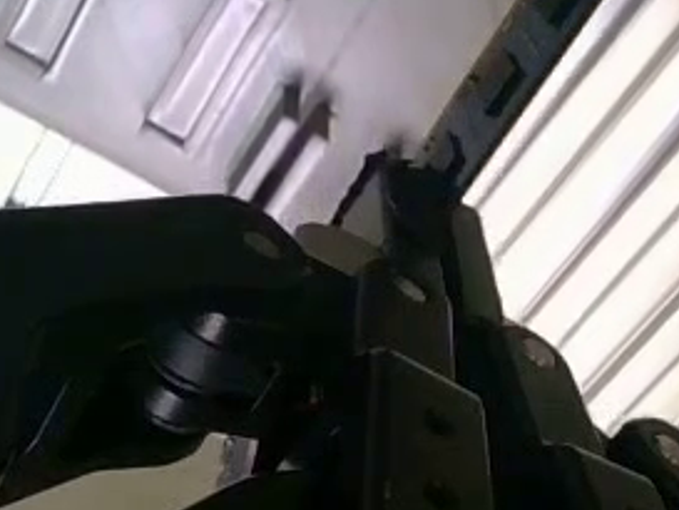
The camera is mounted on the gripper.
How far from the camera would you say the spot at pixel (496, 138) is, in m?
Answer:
0.153
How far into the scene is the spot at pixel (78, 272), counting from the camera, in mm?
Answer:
93
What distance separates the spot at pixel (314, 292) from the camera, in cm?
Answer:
11.6
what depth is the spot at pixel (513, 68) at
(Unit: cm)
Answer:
15.3
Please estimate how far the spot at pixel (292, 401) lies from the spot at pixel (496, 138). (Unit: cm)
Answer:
6.2
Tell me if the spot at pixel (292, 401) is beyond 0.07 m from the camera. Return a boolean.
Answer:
True
